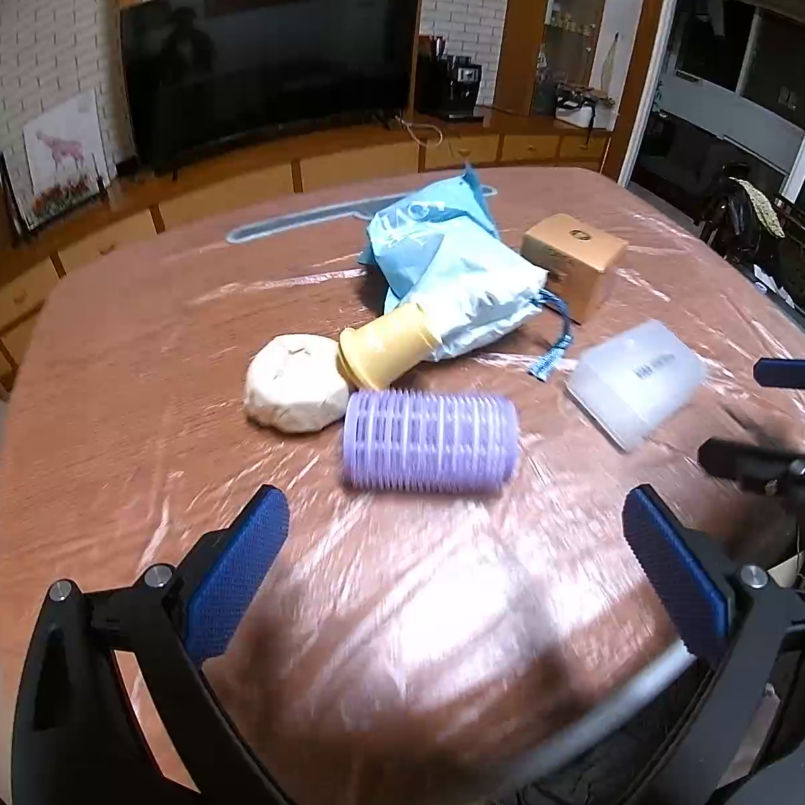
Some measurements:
- Jaw opening for the roller?
1) 0.07 meters
2) 0.04 meters
- 2
- The length of the roller is what?
1) 0.04 meters
2) 0.07 meters
3) 0.19 meters
4) 0.12 meters
- 2
